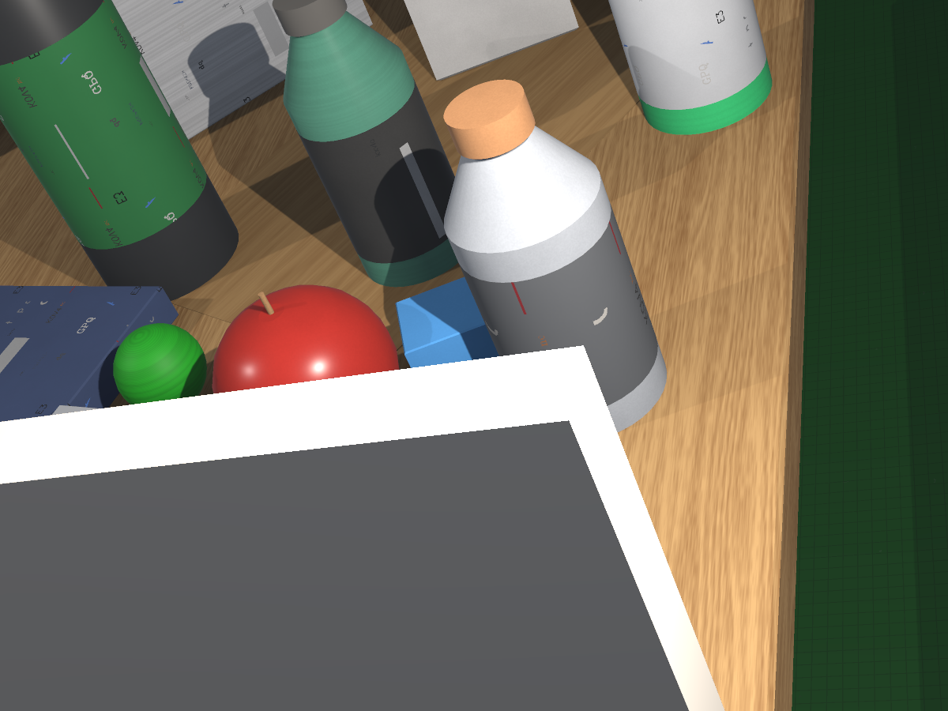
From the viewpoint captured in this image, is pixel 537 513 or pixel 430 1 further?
pixel 430 1

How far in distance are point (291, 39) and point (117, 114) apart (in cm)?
11.2

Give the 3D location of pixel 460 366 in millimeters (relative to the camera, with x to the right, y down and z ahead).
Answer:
(-3, 2, 281)

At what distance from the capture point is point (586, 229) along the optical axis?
518 millimetres

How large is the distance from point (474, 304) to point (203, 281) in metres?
0.21

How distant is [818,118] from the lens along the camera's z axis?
2279 mm

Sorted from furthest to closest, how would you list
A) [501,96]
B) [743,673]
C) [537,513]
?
[501,96], [743,673], [537,513]

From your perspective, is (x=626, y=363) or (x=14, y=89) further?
(x=14, y=89)

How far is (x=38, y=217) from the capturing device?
883mm

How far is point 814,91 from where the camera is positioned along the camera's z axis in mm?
2341

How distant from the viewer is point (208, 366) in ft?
2.30

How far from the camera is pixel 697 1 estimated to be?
2.172 ft

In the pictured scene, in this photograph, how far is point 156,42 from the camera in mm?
856

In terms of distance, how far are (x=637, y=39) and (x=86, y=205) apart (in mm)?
283

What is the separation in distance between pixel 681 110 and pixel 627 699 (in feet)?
1.44

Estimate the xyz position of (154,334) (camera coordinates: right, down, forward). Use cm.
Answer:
(-14.6, -1.0, 65.9)

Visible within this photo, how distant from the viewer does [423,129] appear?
2.161 ft
